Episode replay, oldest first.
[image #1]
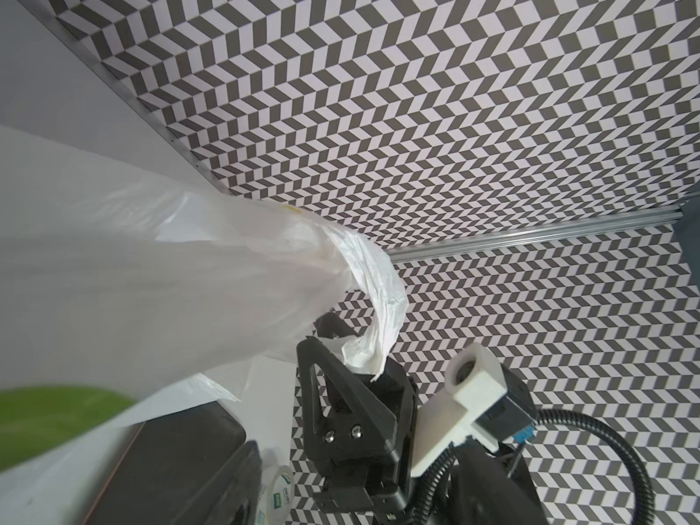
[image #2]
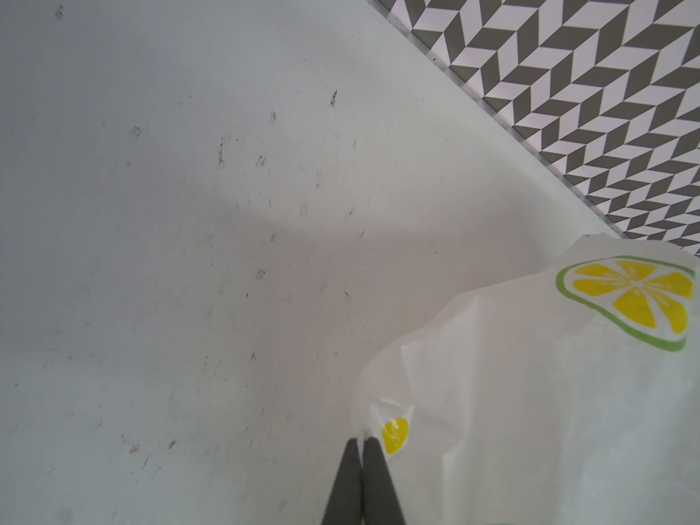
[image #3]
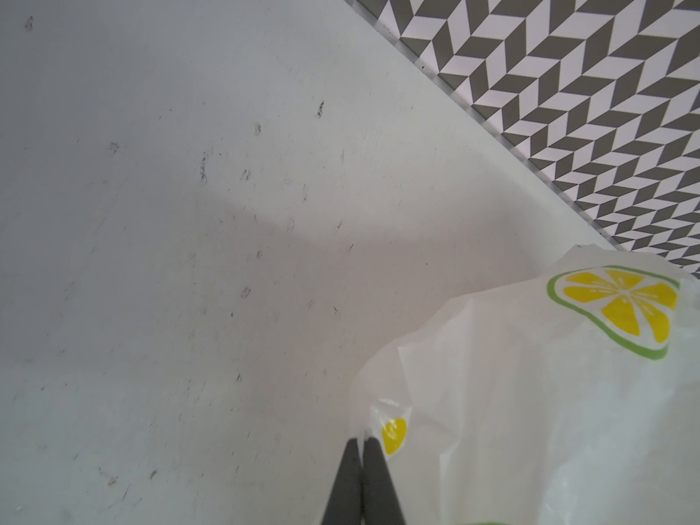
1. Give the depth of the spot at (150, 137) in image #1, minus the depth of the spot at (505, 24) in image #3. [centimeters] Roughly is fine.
22
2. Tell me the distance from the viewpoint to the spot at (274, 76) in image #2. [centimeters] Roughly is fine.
22
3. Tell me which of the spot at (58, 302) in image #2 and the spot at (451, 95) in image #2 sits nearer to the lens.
spot at (58, 302) in image #2
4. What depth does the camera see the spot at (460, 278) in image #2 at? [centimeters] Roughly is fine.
26
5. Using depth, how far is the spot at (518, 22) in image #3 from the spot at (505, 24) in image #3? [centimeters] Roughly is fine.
1
